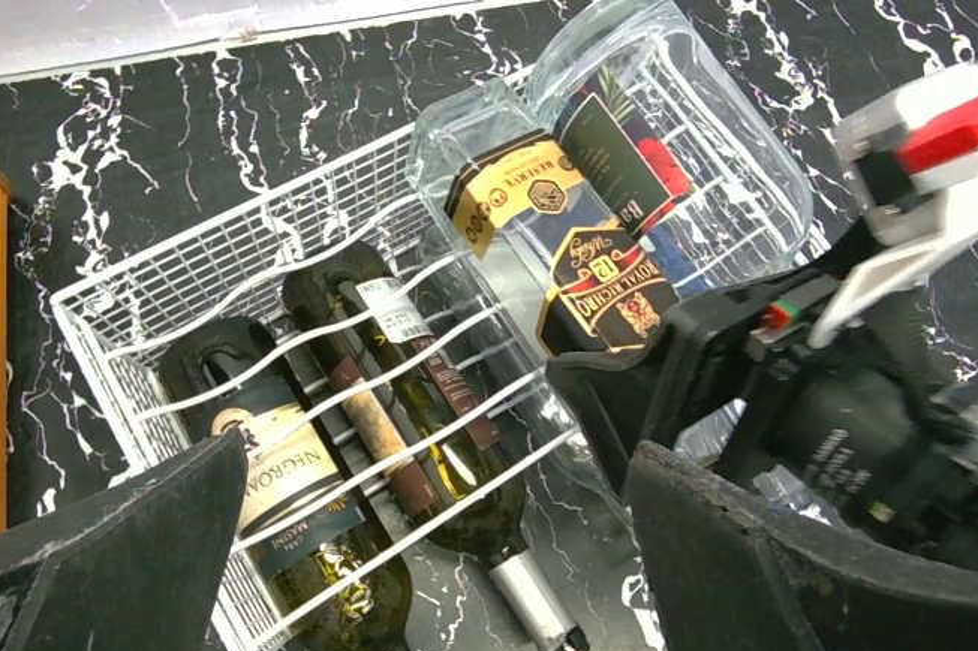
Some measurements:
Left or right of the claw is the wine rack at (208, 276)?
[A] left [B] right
A

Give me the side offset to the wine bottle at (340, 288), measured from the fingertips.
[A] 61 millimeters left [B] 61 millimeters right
A

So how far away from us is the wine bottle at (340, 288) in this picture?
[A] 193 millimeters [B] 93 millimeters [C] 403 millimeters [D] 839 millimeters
C

